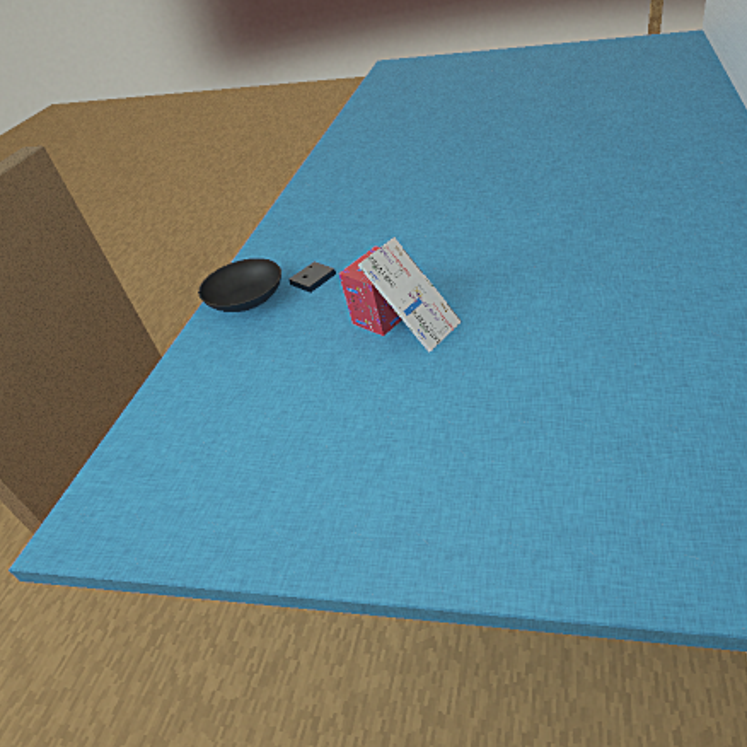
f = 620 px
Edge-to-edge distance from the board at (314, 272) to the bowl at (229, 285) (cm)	1.7
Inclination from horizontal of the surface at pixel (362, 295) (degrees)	90
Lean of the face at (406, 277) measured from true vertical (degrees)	42
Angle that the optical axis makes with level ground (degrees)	41
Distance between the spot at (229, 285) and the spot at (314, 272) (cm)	16.3
